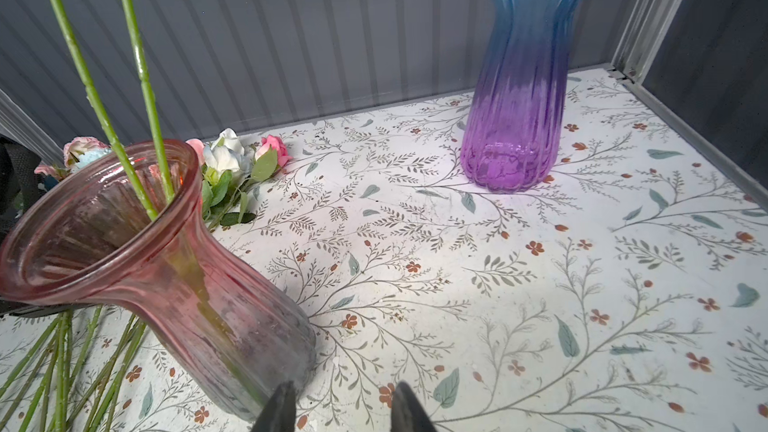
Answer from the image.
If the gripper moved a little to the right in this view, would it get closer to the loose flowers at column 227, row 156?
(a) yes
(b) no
(b)
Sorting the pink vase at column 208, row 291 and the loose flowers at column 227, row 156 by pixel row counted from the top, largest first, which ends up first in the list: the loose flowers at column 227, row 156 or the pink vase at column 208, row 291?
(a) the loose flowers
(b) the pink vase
(b)
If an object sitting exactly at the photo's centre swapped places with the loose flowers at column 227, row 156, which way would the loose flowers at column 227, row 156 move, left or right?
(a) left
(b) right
(b)
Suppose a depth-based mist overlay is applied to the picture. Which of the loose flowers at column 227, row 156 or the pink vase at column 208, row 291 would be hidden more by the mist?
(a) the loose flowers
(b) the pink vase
(a)
